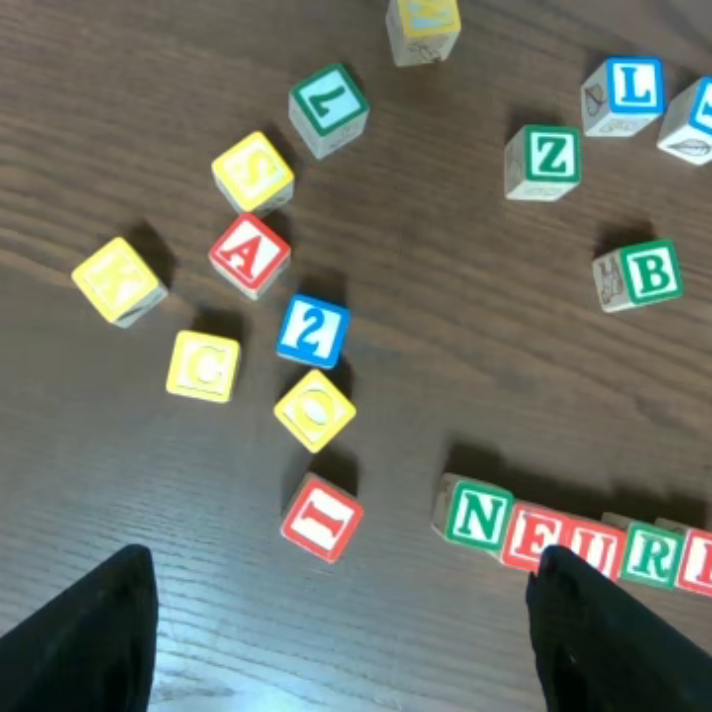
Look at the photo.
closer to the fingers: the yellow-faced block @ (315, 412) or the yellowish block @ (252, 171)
yellow-faced block

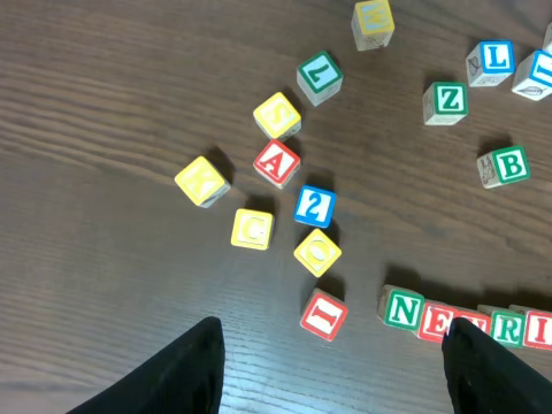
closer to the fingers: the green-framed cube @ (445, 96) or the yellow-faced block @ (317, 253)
yellow-faced block

